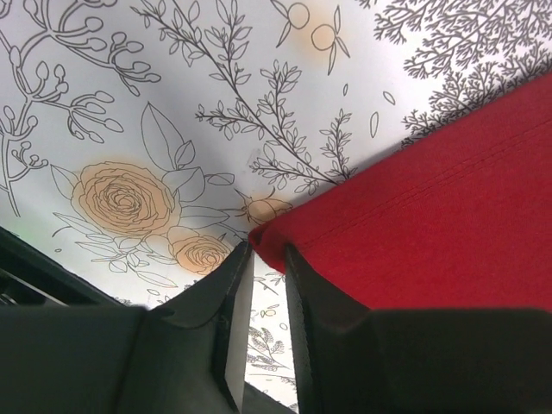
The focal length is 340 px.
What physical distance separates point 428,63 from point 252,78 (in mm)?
52

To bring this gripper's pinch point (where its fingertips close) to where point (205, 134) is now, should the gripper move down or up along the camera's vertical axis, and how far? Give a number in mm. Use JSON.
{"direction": "up", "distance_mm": 43}

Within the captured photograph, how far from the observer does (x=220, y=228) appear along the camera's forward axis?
14.2 cm

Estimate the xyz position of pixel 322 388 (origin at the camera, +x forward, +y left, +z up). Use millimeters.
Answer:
(56, -9, -29)

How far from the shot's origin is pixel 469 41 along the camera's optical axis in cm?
9.4

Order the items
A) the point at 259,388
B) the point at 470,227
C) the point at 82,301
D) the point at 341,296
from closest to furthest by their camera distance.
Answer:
the point at 341,296, the point at 470,227, the point at 82,301, the point at 259,388

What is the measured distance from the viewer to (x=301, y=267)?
0.111 metres

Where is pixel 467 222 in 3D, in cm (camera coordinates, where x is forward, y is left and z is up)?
(13.7, -8.1, -0.5)

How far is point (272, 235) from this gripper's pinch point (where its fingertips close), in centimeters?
1.2

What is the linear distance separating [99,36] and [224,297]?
7.9cm

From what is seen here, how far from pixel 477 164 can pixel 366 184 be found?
0.128 ft

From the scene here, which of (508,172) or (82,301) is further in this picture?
(82,301)

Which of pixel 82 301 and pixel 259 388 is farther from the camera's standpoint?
pixel 259 388

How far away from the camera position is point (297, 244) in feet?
0.470

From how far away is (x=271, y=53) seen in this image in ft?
0.315

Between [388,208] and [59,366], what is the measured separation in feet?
0.399

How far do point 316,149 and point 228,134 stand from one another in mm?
31

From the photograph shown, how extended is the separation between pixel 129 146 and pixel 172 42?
39mm

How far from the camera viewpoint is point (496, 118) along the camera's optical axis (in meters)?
0.108

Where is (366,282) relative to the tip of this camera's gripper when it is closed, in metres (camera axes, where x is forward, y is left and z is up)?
(0.010, -0.047, -0.016)

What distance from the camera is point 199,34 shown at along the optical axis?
9.3 centimetres

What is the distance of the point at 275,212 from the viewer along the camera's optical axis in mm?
137

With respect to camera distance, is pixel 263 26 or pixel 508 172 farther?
pixel 508 172

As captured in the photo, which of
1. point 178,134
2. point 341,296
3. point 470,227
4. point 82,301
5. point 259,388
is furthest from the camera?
point 259,388

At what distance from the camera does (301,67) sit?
9.9 centimetres

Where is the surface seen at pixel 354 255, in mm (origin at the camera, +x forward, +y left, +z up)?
(148, -37, -20)

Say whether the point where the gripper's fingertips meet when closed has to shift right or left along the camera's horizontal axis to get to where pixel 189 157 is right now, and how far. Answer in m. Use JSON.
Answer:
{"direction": "left", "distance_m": 0.027}
